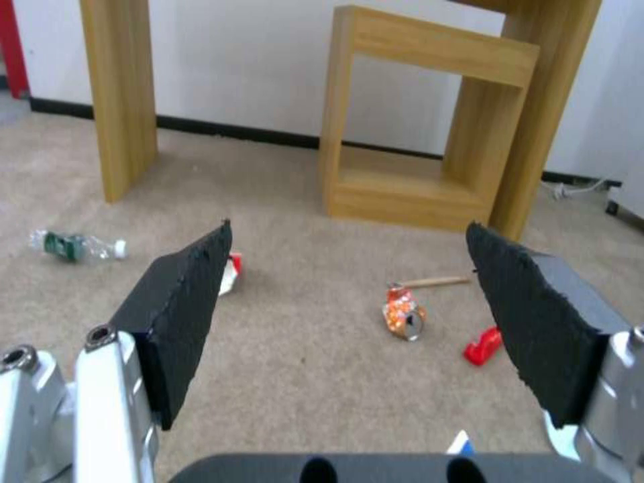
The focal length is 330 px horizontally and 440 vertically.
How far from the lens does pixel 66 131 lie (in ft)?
4.207

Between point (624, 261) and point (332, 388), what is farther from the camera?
point (624, 261)

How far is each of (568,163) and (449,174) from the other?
0.989 meters

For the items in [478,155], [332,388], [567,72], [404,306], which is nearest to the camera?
[332,388]

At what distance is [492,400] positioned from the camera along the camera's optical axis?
0.613 m

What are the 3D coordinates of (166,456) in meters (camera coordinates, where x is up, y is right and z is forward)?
(-0.231, -0.221, 0.453)

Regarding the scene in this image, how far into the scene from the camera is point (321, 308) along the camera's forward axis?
2.399 feet

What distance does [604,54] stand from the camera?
1583mm

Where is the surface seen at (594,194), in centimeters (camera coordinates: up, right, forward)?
(19.4, 152.3, 176.2)

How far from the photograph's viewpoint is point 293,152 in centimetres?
150.7

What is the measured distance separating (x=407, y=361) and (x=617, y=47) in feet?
6.029

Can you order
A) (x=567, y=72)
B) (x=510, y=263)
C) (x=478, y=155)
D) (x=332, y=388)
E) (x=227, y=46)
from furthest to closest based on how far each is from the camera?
(x=227, y=46)
(x=478, y=155)
(x=567, y=72)
(x=332, y=388)
(x=510, y=263)

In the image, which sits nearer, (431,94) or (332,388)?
(332,388)

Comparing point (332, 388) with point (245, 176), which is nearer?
point (332, 388)

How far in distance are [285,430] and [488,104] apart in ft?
3.548

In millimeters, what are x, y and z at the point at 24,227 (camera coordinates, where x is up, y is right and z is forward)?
(25, -731, 780)

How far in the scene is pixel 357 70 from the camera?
148.1 centimetres

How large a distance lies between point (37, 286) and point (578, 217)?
1943 millimetres

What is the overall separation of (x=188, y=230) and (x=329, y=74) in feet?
2.161

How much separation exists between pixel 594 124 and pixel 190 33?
6.837 feet

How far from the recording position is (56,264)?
2.308ft

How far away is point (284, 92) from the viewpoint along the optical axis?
1486 mm

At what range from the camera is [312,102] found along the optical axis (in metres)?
1.513
